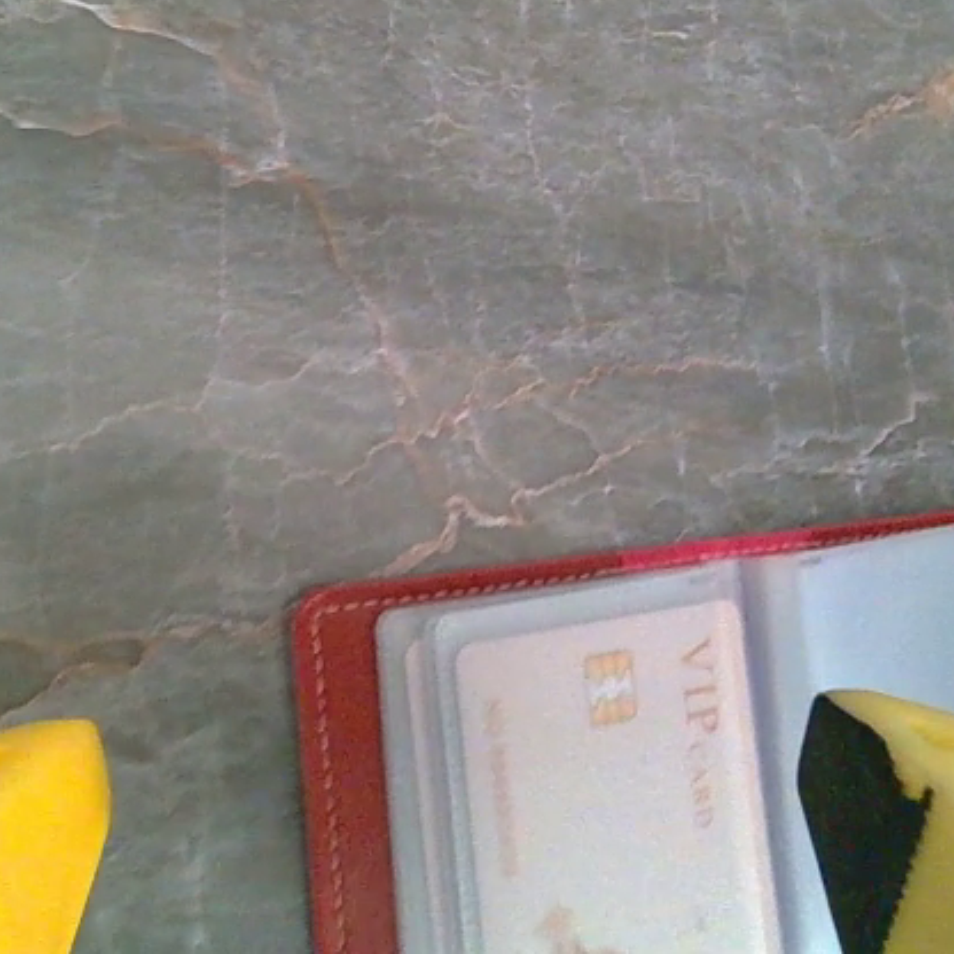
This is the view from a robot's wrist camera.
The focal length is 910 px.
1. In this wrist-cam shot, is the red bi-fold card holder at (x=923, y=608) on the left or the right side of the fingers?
right
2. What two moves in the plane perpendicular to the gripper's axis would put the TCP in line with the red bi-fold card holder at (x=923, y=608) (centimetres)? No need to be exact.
9 centimetres to the right and 4 centimetres down
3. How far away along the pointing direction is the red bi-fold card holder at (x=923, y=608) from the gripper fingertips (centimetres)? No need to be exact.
7 centimetres
